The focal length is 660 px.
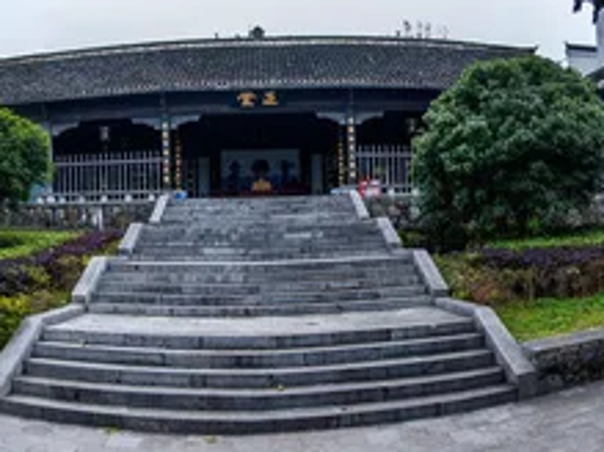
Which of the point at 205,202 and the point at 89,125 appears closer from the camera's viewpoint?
the point at 205,202

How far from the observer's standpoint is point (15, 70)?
2439cm

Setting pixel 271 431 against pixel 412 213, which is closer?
pixel 271 431

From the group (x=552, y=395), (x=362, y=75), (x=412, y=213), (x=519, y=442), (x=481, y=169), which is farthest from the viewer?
(x=362, y=75)

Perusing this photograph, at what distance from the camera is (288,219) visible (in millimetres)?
14606

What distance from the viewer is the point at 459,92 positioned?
1306 cm

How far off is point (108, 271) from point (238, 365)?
4435 millimetres

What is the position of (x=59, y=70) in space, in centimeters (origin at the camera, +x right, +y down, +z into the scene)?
(-905, -581, 2396)

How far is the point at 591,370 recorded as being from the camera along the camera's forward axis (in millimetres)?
6362

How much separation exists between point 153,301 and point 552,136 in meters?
7.84

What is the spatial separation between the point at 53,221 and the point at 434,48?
15541 millimetres

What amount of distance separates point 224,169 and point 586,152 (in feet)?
43.4

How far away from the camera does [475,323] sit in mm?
7107

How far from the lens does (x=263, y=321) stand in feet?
25.9

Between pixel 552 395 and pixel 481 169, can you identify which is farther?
pixel 481 169

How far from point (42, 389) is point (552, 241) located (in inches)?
377

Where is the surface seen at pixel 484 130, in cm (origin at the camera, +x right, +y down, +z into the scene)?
(334, -178, 1232)

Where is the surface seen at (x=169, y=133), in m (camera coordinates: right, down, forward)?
(-4.02, -2.81, 19.69)

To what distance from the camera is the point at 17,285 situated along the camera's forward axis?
924 centimetres

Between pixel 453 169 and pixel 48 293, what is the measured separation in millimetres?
7394

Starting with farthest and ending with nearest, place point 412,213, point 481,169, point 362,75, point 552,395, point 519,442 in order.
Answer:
1. point 362,75
2. point 412,213
3. point 481,169
4. point 552,395
5. point 519,442

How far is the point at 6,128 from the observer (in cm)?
1454

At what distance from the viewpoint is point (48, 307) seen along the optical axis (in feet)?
26.8
